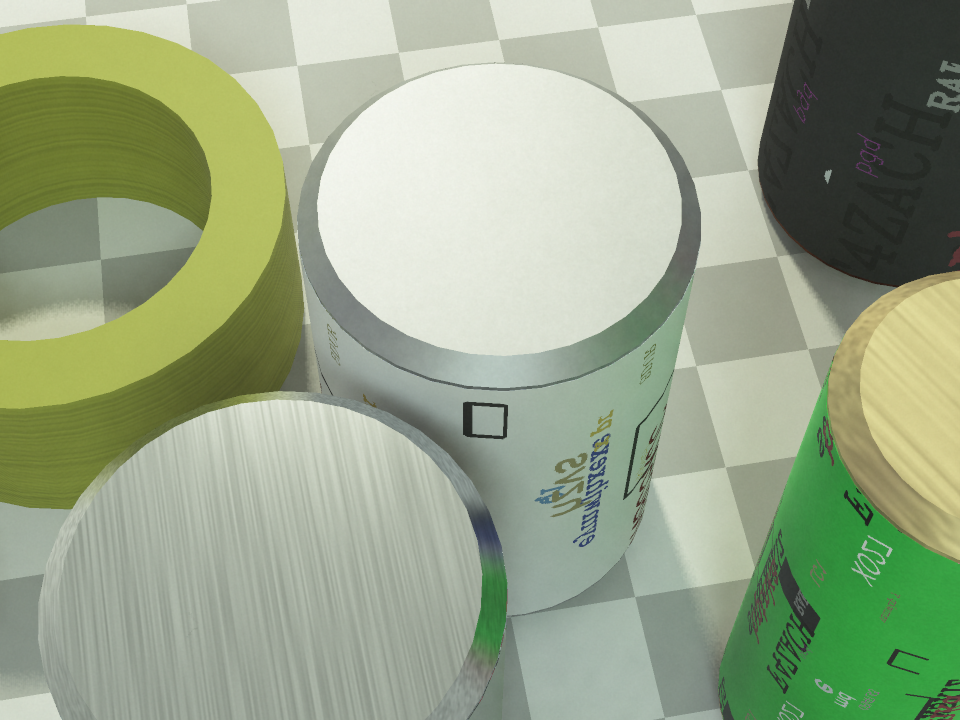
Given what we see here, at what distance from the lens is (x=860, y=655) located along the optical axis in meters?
0.27

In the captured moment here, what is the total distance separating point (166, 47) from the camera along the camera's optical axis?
0.39 m

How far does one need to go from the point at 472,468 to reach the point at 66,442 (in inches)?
4.10

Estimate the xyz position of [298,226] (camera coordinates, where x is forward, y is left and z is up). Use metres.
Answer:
(0.287, 0.033, 0.024)

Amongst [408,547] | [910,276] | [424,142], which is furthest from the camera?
[910,276]

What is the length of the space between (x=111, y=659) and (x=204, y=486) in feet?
0.10

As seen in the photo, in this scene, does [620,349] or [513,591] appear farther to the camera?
[513,591]

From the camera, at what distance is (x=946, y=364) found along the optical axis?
240 millimetres

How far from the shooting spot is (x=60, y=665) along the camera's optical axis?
9.47 inches

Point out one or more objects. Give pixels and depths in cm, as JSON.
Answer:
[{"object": "can", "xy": [509, 297], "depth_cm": 27.5}]

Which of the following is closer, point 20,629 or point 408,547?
point 408,547

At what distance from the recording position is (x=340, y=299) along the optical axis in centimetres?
27.7

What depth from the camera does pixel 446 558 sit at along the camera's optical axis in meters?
0.25

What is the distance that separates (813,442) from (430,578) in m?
0.06

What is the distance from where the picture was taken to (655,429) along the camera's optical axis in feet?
1.05

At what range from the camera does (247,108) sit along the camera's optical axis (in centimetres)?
37.8

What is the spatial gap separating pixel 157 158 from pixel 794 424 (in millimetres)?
174

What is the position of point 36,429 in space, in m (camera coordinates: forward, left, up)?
(0.342, 0.096, -0.015)
